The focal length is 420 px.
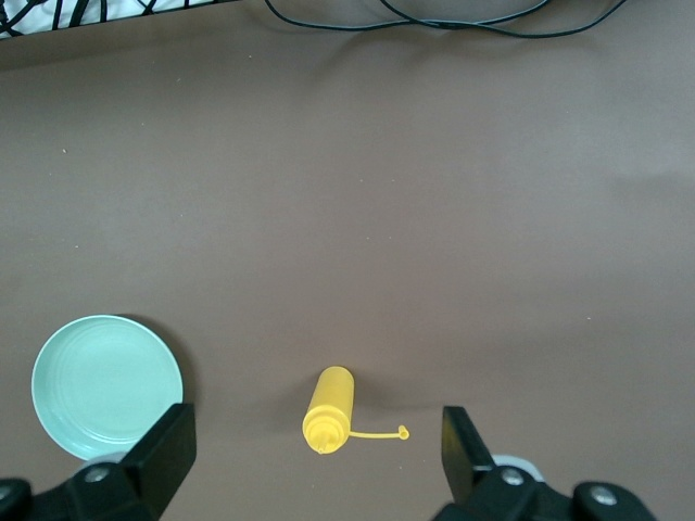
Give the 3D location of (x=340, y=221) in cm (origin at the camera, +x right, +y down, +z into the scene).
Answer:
(-1.3, -5.2, 54.2)

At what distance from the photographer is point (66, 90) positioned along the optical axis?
1.777 feet

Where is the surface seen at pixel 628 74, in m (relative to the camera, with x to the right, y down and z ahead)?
(0.349, -0.236, 0.522)

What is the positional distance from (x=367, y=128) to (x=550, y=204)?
25.2cm

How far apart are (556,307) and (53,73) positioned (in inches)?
28.31

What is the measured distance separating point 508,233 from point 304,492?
1.437 ft

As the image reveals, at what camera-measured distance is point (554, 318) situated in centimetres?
54.0

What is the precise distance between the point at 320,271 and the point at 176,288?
0.19 meters

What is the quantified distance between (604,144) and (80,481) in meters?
0.61

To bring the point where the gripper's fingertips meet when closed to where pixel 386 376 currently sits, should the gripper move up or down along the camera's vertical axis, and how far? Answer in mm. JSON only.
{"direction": "down", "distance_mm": 90}

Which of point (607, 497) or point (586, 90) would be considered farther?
point (586, 90)

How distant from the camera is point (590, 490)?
0.10 meters

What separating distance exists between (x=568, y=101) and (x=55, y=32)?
662mm

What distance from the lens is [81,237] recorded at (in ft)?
1.81

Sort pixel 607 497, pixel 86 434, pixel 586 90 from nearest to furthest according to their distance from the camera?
pixel 607 497 < pixel 586 90 < pixel 86 434

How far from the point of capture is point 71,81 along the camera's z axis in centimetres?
54.1

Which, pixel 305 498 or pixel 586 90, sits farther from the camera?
pixel 305 498

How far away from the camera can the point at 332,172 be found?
538 mm

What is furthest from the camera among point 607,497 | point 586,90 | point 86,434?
point 86,434

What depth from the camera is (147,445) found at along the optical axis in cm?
12.0

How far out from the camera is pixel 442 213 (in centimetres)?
53.8

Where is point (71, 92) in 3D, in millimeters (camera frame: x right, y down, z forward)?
(-364, -221, 542)

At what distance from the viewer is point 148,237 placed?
55.0 cm

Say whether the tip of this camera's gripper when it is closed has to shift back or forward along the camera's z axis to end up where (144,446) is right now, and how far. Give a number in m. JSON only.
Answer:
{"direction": "back", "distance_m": 0.045}

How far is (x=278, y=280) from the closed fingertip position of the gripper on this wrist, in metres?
0.40

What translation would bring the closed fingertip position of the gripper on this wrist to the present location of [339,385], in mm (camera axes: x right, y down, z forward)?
(-2, 84, 325)

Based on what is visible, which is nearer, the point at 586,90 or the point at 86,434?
the point at 586,90
